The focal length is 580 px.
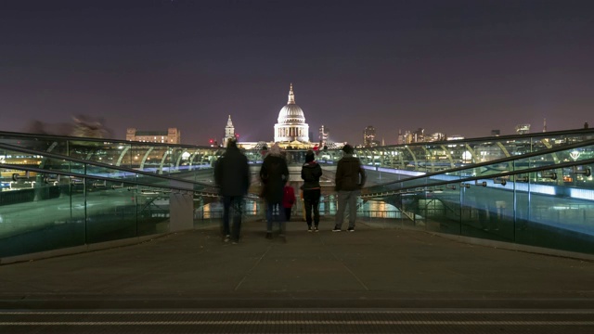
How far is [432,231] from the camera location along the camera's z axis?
1441 cm

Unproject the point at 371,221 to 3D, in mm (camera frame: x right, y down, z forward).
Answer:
(2543, 1848, 19750)

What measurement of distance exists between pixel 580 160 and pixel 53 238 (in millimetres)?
8305

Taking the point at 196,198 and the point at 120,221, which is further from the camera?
the point at 196,198

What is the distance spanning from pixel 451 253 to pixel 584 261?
193 centimetres

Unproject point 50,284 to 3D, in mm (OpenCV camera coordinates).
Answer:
(-2878, 1371, 6777)

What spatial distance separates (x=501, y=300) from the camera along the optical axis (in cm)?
598

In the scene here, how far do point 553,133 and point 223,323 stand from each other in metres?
7.05

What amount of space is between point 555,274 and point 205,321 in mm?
4581

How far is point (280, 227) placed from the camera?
11.5 metres

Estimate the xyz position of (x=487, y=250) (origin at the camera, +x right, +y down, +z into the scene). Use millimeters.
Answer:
(3333, 1452, 10141)

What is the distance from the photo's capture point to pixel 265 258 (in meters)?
8.85

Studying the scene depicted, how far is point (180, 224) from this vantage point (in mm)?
14062

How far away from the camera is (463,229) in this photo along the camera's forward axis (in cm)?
1230

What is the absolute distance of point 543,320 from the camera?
536 centimetres

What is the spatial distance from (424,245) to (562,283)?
404 centimetres

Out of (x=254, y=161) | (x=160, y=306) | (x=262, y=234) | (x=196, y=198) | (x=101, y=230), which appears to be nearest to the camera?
(x=160, y=306)

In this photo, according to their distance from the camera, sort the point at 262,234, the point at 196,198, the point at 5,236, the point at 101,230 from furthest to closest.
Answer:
the point at 196,198
the point at 262,234
the point at 101,230
the point at 5,236

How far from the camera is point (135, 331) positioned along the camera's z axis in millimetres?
5051

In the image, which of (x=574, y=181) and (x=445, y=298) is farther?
(x=574, y=181)

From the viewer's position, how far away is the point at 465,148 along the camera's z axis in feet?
49.7

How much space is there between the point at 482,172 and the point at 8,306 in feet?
29.8

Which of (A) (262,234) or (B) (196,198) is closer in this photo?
(A) (262,234)
